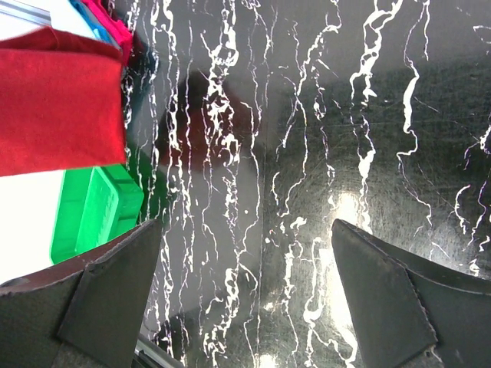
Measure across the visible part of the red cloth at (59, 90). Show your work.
True size: about 19.2 cm
Edge pixels: (57, 31), (63, 169)
Size in pixels = sqrt((63 - 57)^2 + (169 - 31)^2) = 138 px
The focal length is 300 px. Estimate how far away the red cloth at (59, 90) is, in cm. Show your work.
Distance from the camera = focal length * true size / size in pixels = 300 * 19.2 / 138 = 41.7 cm
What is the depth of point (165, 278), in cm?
54.0
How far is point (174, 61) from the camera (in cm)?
49.0
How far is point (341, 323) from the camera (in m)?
0.323
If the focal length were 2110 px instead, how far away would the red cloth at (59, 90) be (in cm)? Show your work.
Distance from the camera = focal length * true size / size in pixels = 2110 * 19.2 / 138 = 293.6 cm
